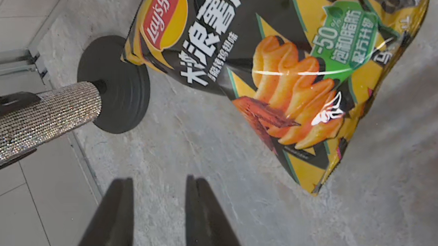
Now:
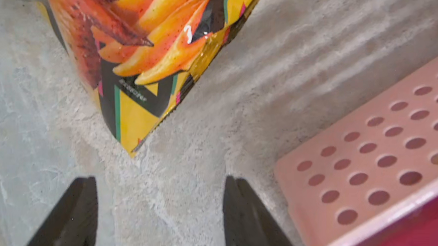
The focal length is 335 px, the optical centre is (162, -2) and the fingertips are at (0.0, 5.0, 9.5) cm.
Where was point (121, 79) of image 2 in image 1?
[285, 146]
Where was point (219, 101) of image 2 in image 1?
[383, 156]
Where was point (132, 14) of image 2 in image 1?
[280, 110]
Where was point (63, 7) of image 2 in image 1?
[241, 110]
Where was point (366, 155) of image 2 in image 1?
out of view
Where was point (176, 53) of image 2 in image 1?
[319, 128]
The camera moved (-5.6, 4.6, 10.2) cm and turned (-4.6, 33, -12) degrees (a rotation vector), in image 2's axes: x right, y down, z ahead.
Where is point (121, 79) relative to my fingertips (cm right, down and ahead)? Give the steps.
In image 1: (285, 146)
Lens distortion: small
Corrected for the turn = (285, 146) rotated by (4.6, -33, 12) degrees = (57, 114)
Parallax in x = 57 − 121 = -64 px
Pixels from centre = 57 − 162 = -105 px
Depth = (focal length × move right − pixels from centre × move ahead) / parallax = (335 × (-5.6) − (-105) × 10.2) / (-64) = (-1876 − (-1071)) / (-64) = -805 / (-64) = 12.6 cm
Right of the camera ≈ -1.5 cm
Down from the camera ≈ 2.9 cm
Offset = (right, down, depth) − fingertips = (-1.5, 2.9, 12.6) − (0.0, 5.0, 9.5) = (-1.5, -2.1, 3.1) cm
Would the fingertips close on that exact spot? no
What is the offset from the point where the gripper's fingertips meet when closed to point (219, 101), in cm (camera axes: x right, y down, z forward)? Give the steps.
In image 1: (383, 156)
Lens distortion: small
Corrected for the turn = (383, 156) rotated by (4.6, -33, 12) degrees = (136, 121)
Parallax in x = 136 − 219 = -83 px
Pixels from centre = 136 − 162 = -26 px
Depth = (focal length × move right − pixels from centre × move ahead) / parallax = (335 × (-5.6) − (-26) × 10.2) / (-83) = (-1876 − (-265.2)) / (-83) = -1610.8 / (-83) = 19.4 cm
Right of the camera ≈ 3.3 cm
Down from the camera ≈ 5.7 cm
Offset = (right, down, depth) − fingertips = (3.3, 5.7, 19.4) − (0.0, 5.0, 9.5) = (3.3, 0.7, 9.9) cm
Would the fingertips close on that exact spot? no
